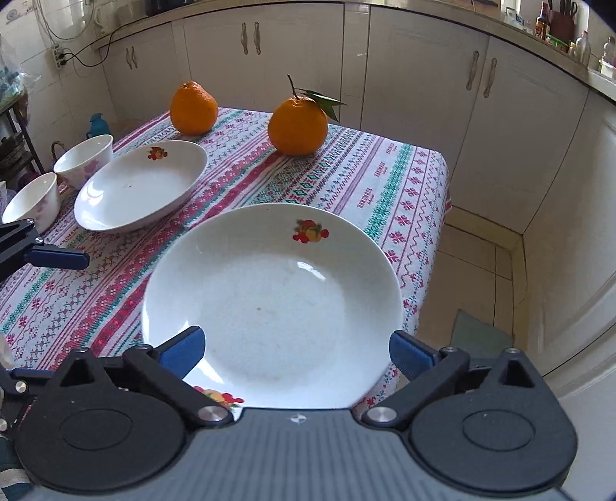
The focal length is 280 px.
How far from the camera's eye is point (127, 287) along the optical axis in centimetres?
23.3

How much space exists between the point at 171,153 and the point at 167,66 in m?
1.20

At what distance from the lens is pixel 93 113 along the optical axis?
1308mm

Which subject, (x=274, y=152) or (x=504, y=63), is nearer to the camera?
(x=274, y=152)

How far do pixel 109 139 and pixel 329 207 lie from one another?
0.36 meters

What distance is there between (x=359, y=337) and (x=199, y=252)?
0.14 meters

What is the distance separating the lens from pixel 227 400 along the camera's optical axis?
0.520 ft

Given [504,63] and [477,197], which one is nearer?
[504,63]

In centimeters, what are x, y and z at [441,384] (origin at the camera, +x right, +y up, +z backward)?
(4.0, -3.3, -6.8)

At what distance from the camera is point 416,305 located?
0.23m

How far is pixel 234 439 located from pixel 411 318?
0.663ft

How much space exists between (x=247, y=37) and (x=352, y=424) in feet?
4.02

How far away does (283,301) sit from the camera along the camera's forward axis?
0.22 m

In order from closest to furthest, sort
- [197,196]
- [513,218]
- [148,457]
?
[148,457] → [197,196] → [513,218]

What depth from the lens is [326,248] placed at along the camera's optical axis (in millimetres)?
234

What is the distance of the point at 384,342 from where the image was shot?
171mm

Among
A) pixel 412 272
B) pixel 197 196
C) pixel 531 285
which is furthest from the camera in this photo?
pixel 531 285

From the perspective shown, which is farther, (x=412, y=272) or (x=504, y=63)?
(x=504, y=63)

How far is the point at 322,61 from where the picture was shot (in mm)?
821

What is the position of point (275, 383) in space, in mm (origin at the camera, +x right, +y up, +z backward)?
(-15, -78, -176)

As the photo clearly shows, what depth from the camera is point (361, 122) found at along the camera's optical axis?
0.94 meters

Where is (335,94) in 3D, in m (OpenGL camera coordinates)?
(0.133, 0.615, -0.902)

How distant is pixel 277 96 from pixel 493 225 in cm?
100.6
